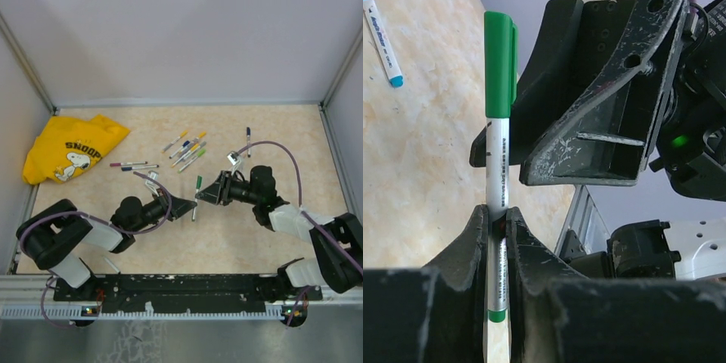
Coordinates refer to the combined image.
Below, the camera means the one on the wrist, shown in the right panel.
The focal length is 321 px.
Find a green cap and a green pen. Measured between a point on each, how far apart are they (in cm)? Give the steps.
Green cap: at (500, 66), depth ≈ 12.9 cm
Green pen: at (496, 172), depth ≈ 13.9 cm
Offset across the image ≈ 4.3 cm
Depth offset = 13.9 - 12.9 = 1.0 cm
Distance = √(offset across the image² + depth offset²) = √(4.3² + 1.0²) = 4.4 cm
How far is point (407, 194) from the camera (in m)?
0.28
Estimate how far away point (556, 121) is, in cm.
14.5
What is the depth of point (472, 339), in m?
0.06
